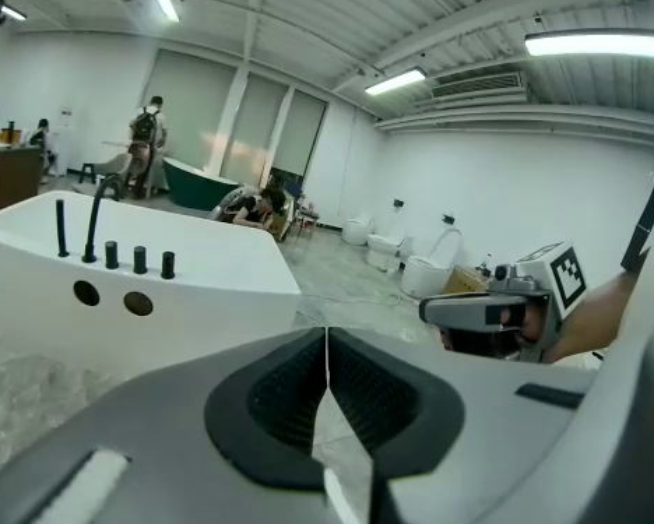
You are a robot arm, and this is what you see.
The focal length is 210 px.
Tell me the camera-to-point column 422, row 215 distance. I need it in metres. 3.25
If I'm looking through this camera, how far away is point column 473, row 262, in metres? 2.48
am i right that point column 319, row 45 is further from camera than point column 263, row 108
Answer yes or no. No.
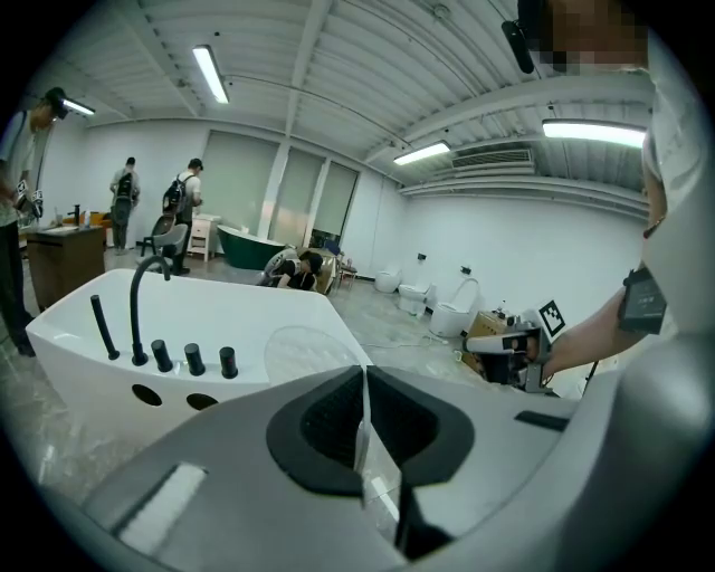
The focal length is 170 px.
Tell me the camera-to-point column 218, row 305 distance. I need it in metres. 0.66
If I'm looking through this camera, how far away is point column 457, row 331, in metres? 2.38
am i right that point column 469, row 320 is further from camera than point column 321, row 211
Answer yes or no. No.
